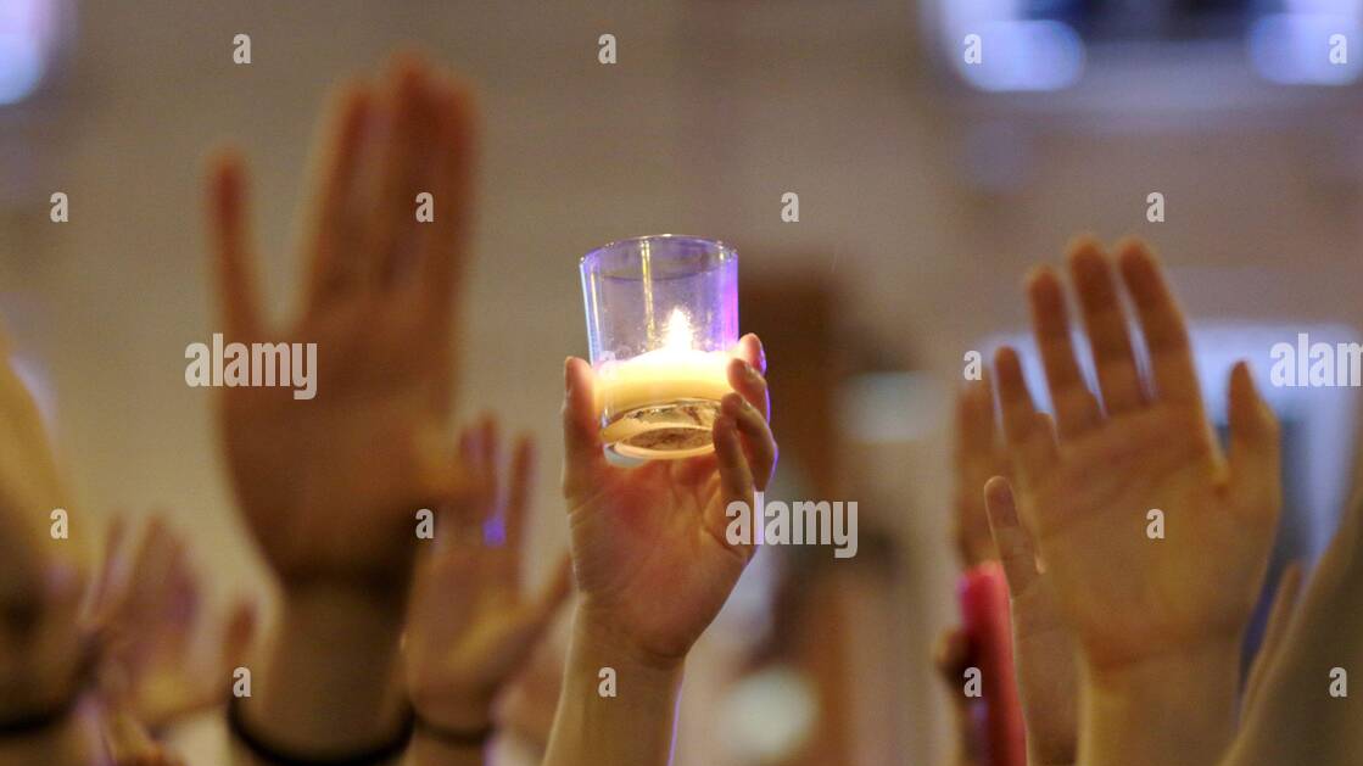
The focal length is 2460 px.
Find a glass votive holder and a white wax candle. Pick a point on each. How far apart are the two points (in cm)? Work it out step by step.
Glass votive holder: pixel (659, 341), depth ~ 103.9 cm
White wax candle: pixel (660, 379), depth ~ 103.2 cm
Difference across the image ~ 1.7 cm
Depth difference = 103.9 - 103.2 = 0.7 cm
Distance = sqrt(difference across the image**2 + depth difference**2) = sqrt(1.7**2 + 0.7**2) = 1.8 cm
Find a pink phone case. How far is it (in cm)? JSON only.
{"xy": [998, 686], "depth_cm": 117.0}
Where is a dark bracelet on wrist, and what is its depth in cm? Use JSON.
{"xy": [317, 760], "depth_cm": 101.3}
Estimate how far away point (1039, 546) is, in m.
1.110
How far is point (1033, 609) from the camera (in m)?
1.105
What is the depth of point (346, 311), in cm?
99.7
